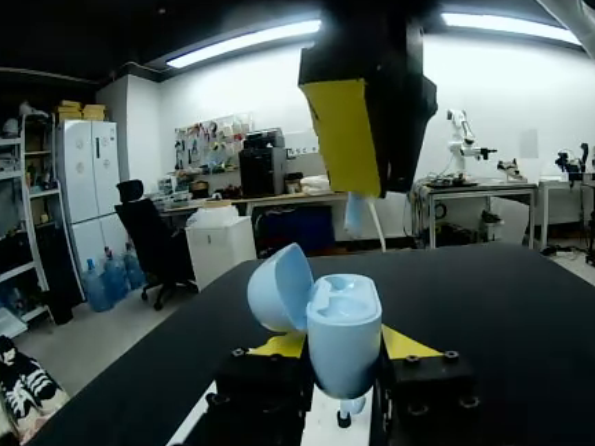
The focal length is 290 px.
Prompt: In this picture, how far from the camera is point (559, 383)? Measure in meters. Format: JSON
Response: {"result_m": 0.15}

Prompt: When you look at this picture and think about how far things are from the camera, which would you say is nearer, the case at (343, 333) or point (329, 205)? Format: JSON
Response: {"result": "case at (343, 333)"}

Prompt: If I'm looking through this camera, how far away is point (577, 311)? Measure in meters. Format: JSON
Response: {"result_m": 0.24}

